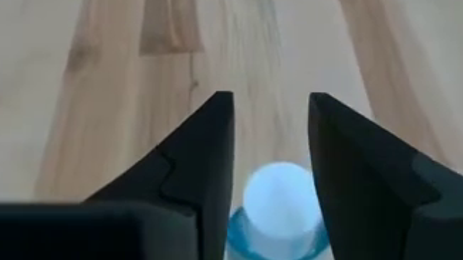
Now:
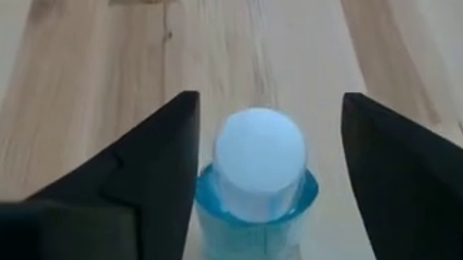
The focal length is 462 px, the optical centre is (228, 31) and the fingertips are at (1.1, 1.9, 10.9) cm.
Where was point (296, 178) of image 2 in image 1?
[313, 226]
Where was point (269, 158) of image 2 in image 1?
[289, 206]
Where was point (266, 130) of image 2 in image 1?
[287, 182]
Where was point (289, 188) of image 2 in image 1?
[307, 234]
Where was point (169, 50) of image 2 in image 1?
[196, 98]
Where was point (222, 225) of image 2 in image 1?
out of view
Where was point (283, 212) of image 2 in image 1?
[302, 254]
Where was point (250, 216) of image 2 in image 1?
[275, 257]
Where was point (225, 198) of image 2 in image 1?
[252, 240]
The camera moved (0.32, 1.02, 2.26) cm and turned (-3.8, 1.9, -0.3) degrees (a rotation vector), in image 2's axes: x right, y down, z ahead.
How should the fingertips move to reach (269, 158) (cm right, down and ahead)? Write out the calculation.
Match in image 1: (289, 206)
Lens distortion: small, but the parallax is too slight for a reliable depth
Depth by eye ≈ 11.0 cm
Right of the camera = (x - centre x) · depth / focal length = (269 - 228) · 11.0 / 462 = 1.0 cm
Down from the camera = (y - centre y) · depth / focal length = (158 - 31) · 11.0 / 462 = 3.0 cm
From the fingertips = (right, down, depth) - fingertips = (1.0, 3.0, 11.0) - (1.1, 1.9, 10.9) = (-0.1, 1.1, 0.1) cm
Between the fingers? maybe
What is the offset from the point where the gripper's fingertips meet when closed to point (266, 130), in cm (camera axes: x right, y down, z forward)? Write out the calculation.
Match in image 1: (287, 182)
Lens distortion: small
Corrected for the turn = (287, 182) rotated by (3.8, -1.9, 0.3) degrees = (270, 149)
Parallax in y = 149 - 130 = 19 px
Pixels from centre = 149 - 31 = 118 px
Depth = (focal length · move down - pixels from centre · move ahead) / parallax = (462 · 1.02 - 118 · 2.26) / 19 = (471.24 - 266.68) / 19 = 204.56 / 19 = 10.8 cm
Right of the camera = (x - centre x) · depth / focal length = (266 - 228) · 10.8 / 462 = 0.9 cm
Down from the camera = (y - centre y) · depth / focal length = (130 - 31) · 10.8 / 462 = 2.3 cm
From the fingertips = (right, down, depth) - fingertips = (0.9, 2.3, 10.8) - (1.1, 1.9, 10.9) = (-0.2, 0.4, -0.1) cm
Between the fingers? yes
